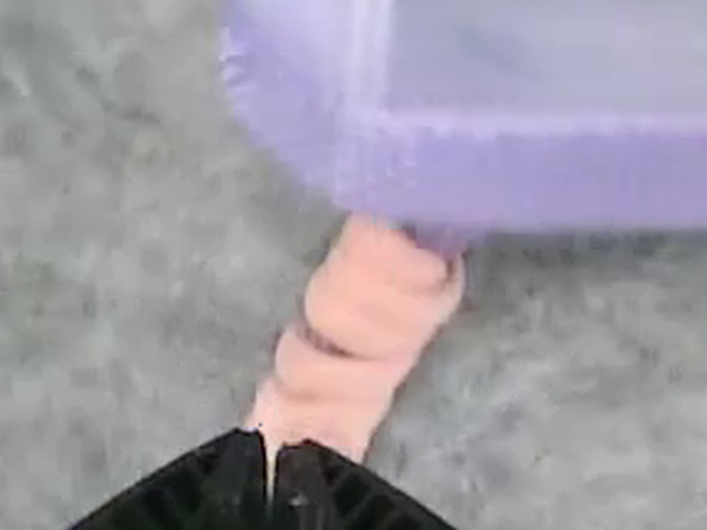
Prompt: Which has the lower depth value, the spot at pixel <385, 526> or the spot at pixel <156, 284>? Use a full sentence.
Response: In this photo, of the spot at pixel <385, 526> and the spot at pixel <156, 284>, the one closer to the camera is the spot at pixel <385, 526>.

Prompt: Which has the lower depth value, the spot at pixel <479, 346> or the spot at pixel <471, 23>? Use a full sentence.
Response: In this photo, of the spot at pixel <479, 346> and the spot at pixel <471, 23>, the one closer to the camera is the spot at pixel <471, 23>.

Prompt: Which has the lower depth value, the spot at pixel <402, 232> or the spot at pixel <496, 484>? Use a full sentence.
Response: In this photo, of the spot at pixel <402, 232> and the spot at pixel <496, 484>, the one closer to the camera is the spot at pixel <402, 232>.

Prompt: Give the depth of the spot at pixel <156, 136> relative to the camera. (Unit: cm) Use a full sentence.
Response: The estimated depth of the spot at pixel <156, 136> from the camera is 12 centimeters.

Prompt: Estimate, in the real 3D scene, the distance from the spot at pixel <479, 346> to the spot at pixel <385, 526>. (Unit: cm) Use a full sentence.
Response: The distance of the spot at pixel <479, 346> from the spot at pixel <385, 526> is about 4 centimeters.

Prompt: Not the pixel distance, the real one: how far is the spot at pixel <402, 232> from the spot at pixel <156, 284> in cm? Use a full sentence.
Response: The straight-line distance between the spot at pixel <402, 232> and the spot at pixel <156, 284> is 3 centimeters.

